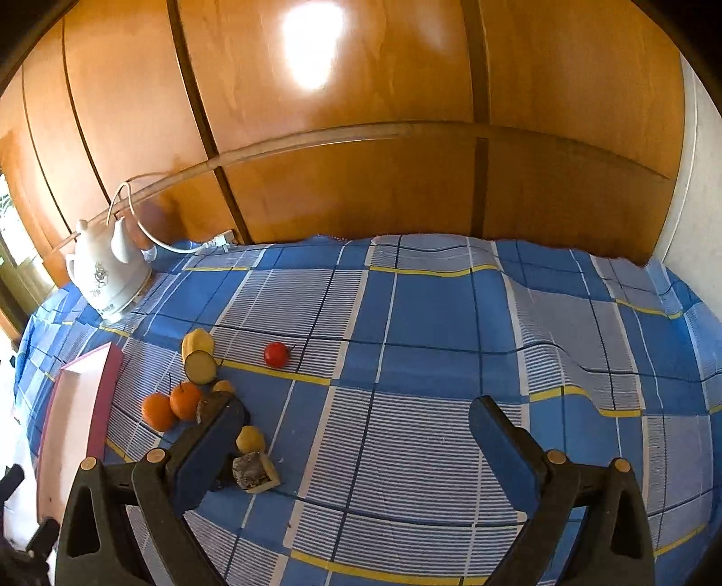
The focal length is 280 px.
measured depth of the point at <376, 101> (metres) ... 0.262
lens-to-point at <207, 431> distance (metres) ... 0.077
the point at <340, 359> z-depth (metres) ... 0.263
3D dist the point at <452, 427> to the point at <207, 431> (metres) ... 0.186
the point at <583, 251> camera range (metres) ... 0.315
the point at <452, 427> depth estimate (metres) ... 0.202
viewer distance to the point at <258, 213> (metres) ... 0.422
